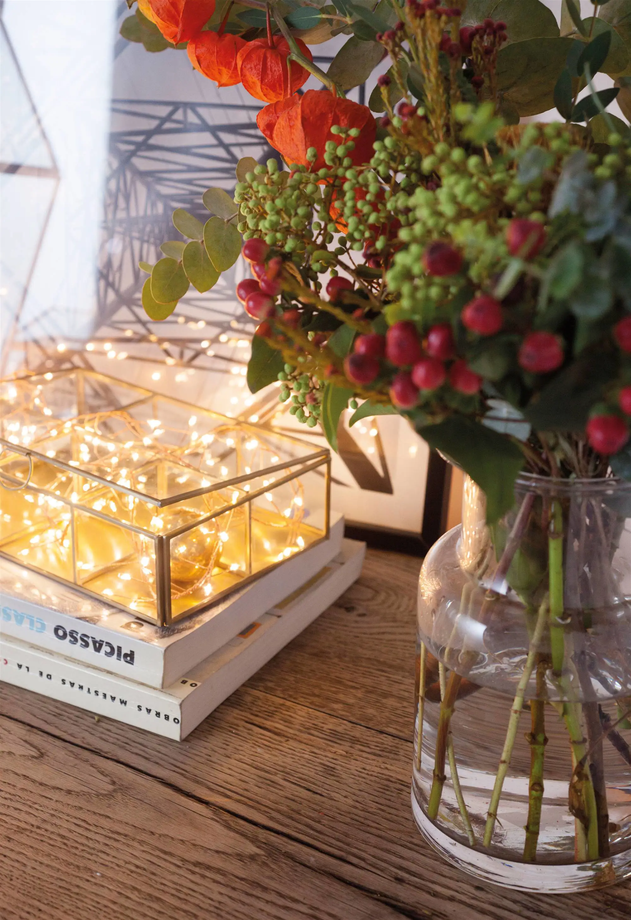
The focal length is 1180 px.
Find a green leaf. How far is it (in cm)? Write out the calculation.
Position in the image: (479, 458)
Edges: (443, 421), (514, 499)
Size in the image = sqrt((514 - 443)**2 + (499 - 421)**2) = 105 px
True size ~ 4.1 cm
Depth = focal length * true size / size in the image = 1180 * 4.1 / 105 = 46.1 cm
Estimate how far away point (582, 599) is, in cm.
53.8
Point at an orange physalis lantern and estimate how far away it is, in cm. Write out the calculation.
Position in the image: (316, 126)
Edges: (256, 123), (376, 129)
Size in the image = sqrt((376 - 256)**2 + (129 - 123)**2) = 120 px
True size ~ 5.3 cm
Depth = focal length * true size / size in the image = 1180 * 5.3 / 120 = 52.1 cm
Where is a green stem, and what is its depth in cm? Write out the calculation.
Position in the image: (515, 721)
Edges: (484, 845), (546, 594)
Size in the image = sqrt((546 - 484)**2 + (845 - 594)**2) = 259 px
True size ~ 12.1 cm
Depth = focal length * true size / size in the image = 1180 * 12.1 / 259 = 55.1 cm
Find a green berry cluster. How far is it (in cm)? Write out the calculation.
Position in the image: (301, 394)
Edges: (286, 364), (315, 424)
Size in the image = sqrt((315 - 286)**2 + (424 - 364)**2) = 67 px
True size ~ 3.0 cm
Depth = focal length * true size / size in the image = 1180 * 3.0 / 67 = 52.8 cm
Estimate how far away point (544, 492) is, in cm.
52.1
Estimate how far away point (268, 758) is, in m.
0.66
